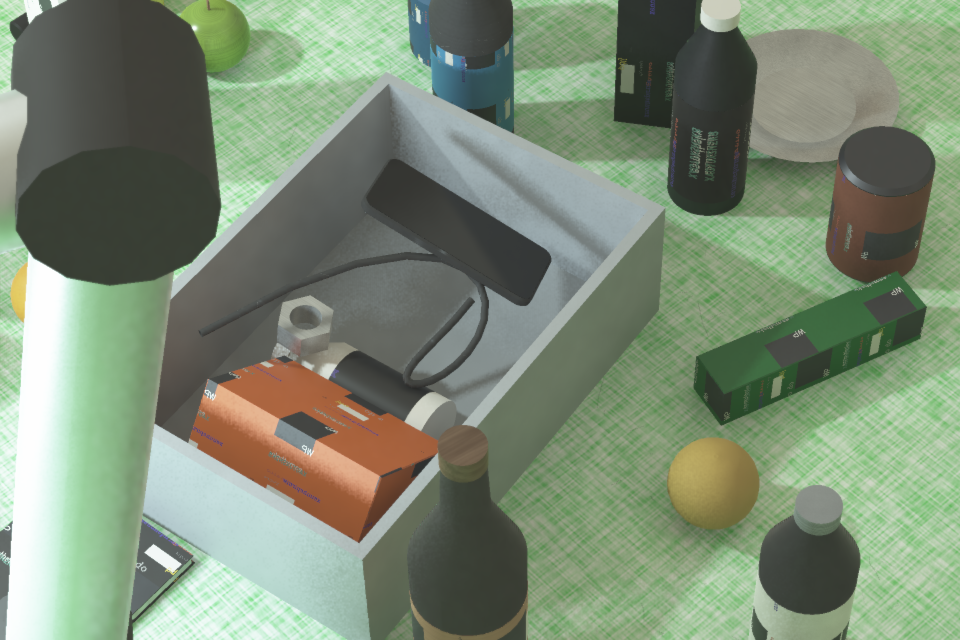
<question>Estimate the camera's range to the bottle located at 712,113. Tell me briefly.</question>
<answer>Maybe 178cm.</answer>
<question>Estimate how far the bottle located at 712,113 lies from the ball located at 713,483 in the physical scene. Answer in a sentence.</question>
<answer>They're about 32cm apart.</answer>
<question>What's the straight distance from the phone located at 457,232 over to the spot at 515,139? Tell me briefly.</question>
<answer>Around 9cm.</answer>
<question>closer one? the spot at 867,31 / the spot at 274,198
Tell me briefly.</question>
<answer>Going with the spot at 274,198.</answer>
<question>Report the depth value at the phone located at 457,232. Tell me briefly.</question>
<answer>Somewhere near 173cm.</answer>
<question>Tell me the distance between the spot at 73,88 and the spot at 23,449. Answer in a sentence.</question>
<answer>My estimate is 26cm.</answer>
